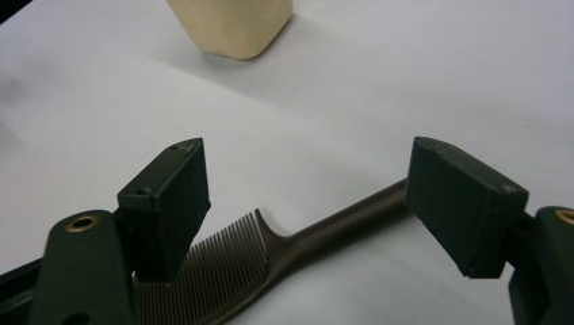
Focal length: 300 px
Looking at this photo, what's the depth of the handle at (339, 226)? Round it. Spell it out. sixteen centimetres
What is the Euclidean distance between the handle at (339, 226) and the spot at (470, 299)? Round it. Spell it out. seven centimetres
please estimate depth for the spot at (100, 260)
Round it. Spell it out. six centimetres
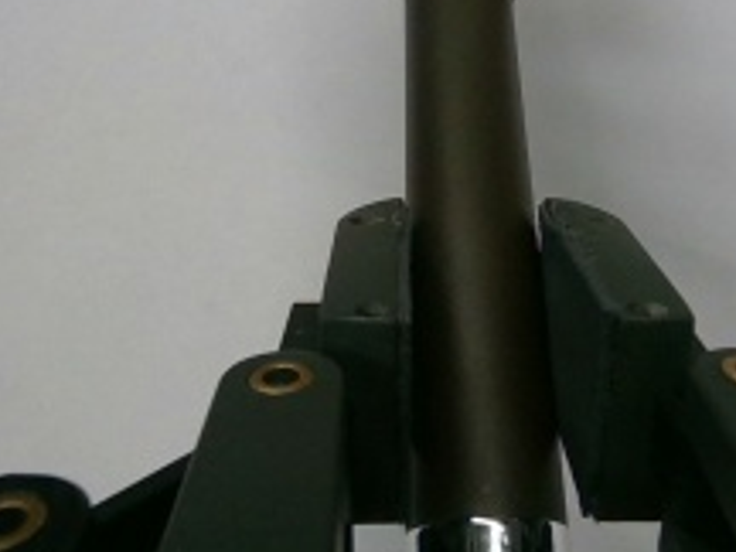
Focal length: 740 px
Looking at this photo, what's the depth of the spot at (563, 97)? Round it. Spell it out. twenty centimetres
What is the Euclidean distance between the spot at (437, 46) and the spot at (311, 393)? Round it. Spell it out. six centimetres
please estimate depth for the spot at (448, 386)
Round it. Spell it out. eight centimetres
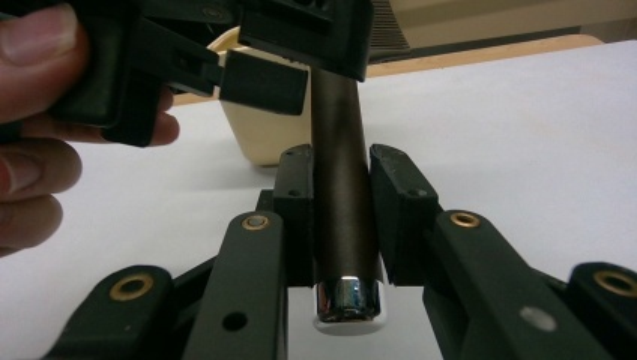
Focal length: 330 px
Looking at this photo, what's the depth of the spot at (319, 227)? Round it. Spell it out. eight centimetres
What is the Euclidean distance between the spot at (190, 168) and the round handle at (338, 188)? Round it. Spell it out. twenty-nine centimetres
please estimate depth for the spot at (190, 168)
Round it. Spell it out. thirty-four centimetres
